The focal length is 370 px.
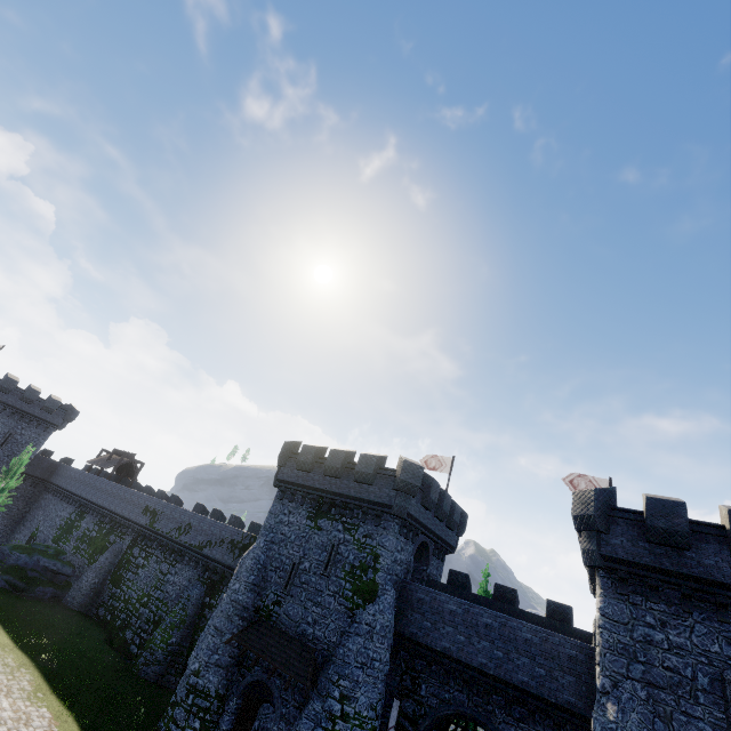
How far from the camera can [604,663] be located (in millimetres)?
14227

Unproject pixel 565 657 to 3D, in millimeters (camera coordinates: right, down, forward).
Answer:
(9212, 13411, 16797)

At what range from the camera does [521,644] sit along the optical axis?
58.2ft

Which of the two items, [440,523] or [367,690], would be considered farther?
[440,523]

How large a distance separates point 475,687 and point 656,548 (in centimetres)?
1098

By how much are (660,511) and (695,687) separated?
5.80m

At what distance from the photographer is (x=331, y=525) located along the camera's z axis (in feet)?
75.5

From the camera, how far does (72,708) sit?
18.5m

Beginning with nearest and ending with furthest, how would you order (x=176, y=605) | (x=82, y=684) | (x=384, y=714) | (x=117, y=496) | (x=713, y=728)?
(x=713, y=728)
(x=384, y=714)
(x=82, y=684)
(x=176, y=605)
(x=117, y=496)

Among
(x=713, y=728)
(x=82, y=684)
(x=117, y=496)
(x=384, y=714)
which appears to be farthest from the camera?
(x=117, y=496)

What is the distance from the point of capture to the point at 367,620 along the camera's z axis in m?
18.9

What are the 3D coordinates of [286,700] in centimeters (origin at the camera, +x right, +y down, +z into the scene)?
(-403, 1704, 1858)

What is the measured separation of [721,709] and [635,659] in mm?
2377

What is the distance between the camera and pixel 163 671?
25.1 metres

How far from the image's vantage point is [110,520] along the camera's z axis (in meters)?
38.8

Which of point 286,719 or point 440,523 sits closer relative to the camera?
point 286,719

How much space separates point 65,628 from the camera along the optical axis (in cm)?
2758

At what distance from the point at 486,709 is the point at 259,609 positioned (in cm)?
1308

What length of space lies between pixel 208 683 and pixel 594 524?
21.8 m

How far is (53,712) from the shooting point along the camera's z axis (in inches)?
696

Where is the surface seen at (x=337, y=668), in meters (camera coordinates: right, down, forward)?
(-1.38, 14.96, 18.03)

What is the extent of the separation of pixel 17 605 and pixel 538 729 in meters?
37.0

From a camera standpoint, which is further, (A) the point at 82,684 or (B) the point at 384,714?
(A) the point at 82,684
